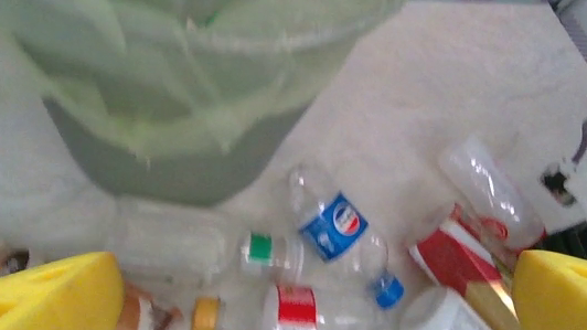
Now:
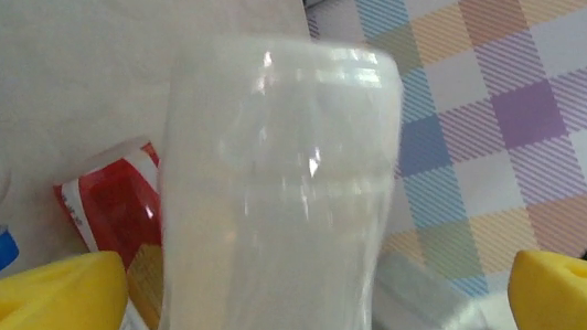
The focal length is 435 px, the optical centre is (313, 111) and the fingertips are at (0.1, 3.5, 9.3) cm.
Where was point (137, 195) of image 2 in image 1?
[454, 250]
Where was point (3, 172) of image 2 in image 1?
[384, 245]
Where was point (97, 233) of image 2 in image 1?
[437, 275]
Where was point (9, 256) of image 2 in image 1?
[400, 292]
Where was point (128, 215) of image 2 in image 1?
[452, 263]
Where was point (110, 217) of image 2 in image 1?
[442, 266]
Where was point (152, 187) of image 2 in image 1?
[462, 242]
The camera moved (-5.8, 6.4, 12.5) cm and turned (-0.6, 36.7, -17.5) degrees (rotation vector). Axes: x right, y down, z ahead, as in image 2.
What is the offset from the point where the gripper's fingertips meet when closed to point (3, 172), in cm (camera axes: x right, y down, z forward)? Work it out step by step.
Match in image 1: (384, 245)
Lens distortion: small
Without the rotation = (384, 245) rotated by (0.6, -36.7, 17.5) degrees = (39, 229)
Parallax in y = 229 - 172 = 57 px
Pixels from centre = 229 - 111 = 118 px
Depth = (focal length · move down - pixels from centre · move ahead) / parallax = (435 · 6.4 - 118 · 12.5) / 57 = (2784 - 1475) / 57 = 1309 / 57 = 23.0 cm
Right of the camera ≈ -16.6 cm
Down from the camera ≈ 3.2 cm
Offset = (right, down, depth) - fingertips = (-16.6, 3.2, 23.0) - (0.1, 3.5, 9.3) = (-16.7, -0.3, 13.7) cm
Between the fingers? no
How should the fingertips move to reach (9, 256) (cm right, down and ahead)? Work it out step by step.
Match in image 1: (400, 292)
Lens distortion: too large to triangulate
Depth ≈ 23.6 cm
Right of the camera ≈ -16.8 cm
Down from the camera ≈ 8.0 cm
Offset = (right, down, depth) - fingertips = (-16.8, 8.0, 23.6) - (0.1, 3.5, 9.3) = (-16.9, 4.5, 14.3) cm
Between the fingers? no
